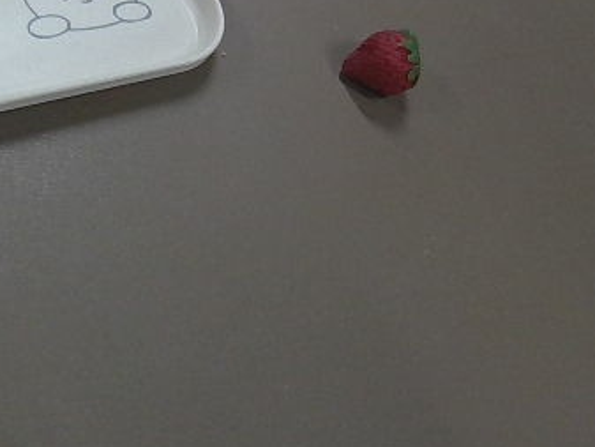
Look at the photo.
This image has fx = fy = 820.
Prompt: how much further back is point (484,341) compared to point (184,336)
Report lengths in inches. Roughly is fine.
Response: 2

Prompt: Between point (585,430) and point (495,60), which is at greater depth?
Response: point (495,60)

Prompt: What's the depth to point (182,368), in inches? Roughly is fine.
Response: 12

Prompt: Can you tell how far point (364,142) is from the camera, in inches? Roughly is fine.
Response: 15

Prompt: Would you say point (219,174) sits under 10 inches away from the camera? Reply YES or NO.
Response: NO.

